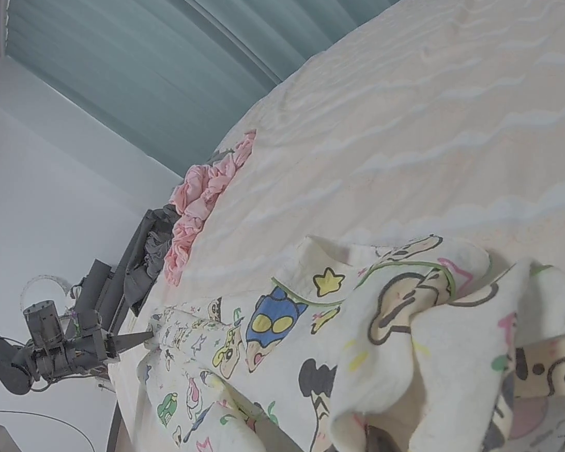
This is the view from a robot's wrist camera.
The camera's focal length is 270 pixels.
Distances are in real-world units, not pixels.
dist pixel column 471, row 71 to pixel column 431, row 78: 4.9 cm
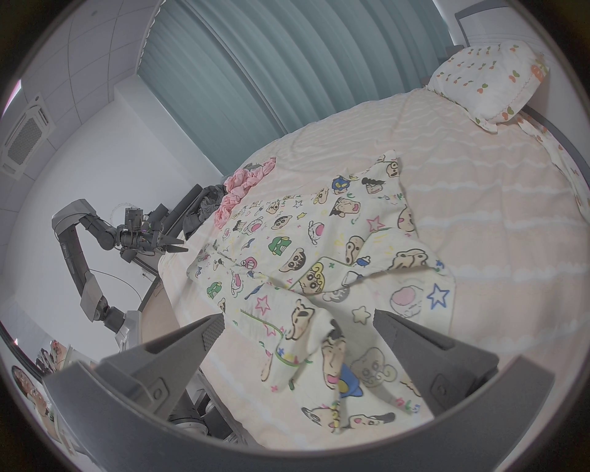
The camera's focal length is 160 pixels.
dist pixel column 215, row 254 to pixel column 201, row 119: 238.8 cm
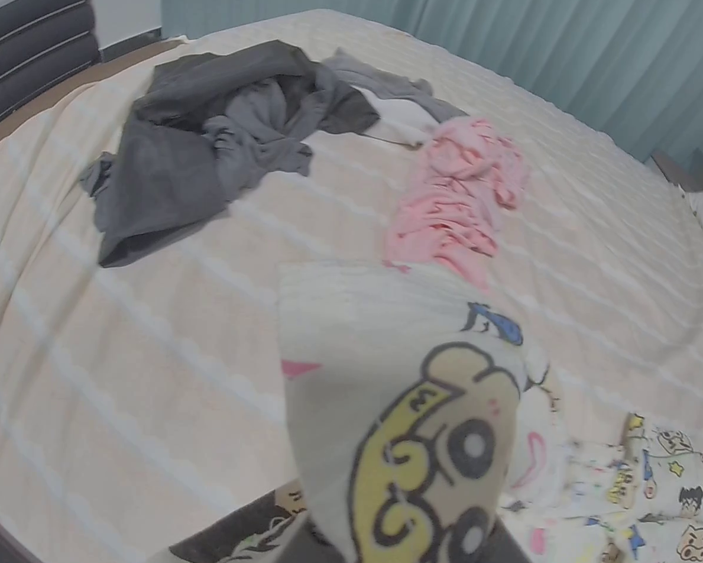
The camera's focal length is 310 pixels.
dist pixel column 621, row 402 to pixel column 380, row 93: 53.5 cm
